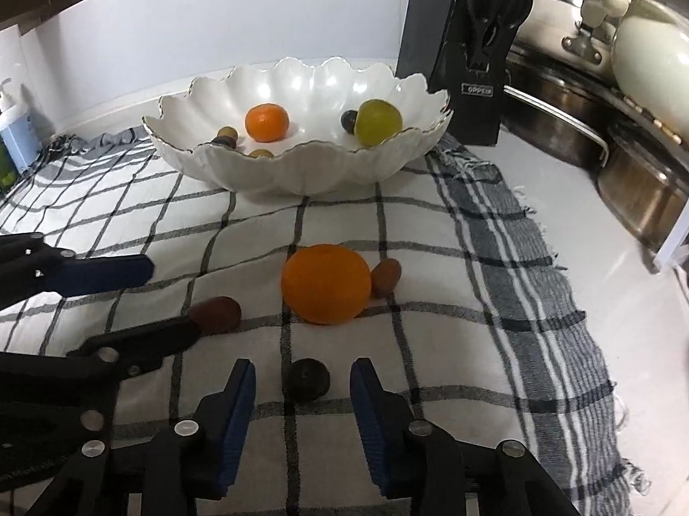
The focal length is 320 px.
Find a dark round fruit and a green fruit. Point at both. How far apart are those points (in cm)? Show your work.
Dark round fruit: at (309, 380), depth ≈ 14.2 cm
Green fruit: at (379, 122), depth ≈ 25.8 cm
Difference in the image plane ≈ 19.8 cm
Depth difference = 25.8 - 14.2 = 11.6 cm
Distance = √(difference in the image plane² + depth difference²) = √(19.8² + 11.6²) = 22.9 cm
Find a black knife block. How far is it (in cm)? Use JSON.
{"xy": [471, 67], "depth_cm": 24.9}
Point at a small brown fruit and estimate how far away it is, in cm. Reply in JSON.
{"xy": [386, 276], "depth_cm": 18.0}
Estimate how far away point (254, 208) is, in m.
0.248
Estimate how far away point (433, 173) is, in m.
0.269
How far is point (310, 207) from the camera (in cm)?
24.1
